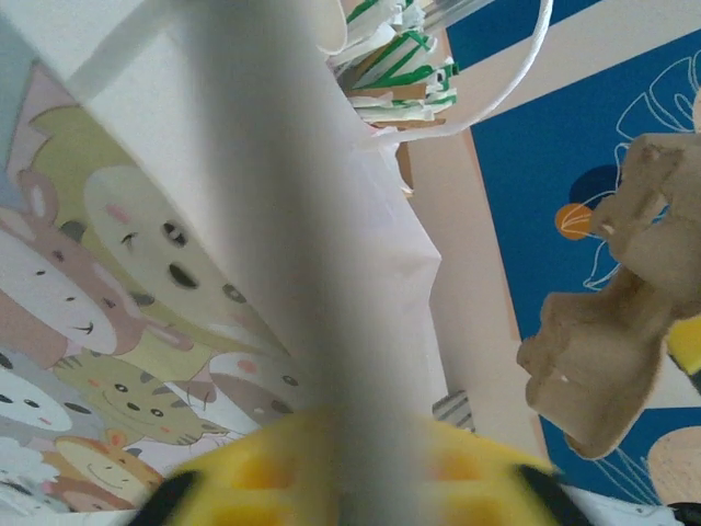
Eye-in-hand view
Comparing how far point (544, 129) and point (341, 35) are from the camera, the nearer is point (341, 35).
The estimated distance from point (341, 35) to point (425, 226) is 560mm.
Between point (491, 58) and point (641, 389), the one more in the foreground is point (641, 389).
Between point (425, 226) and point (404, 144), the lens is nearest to point (404, 144).
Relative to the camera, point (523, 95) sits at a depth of 764mm.
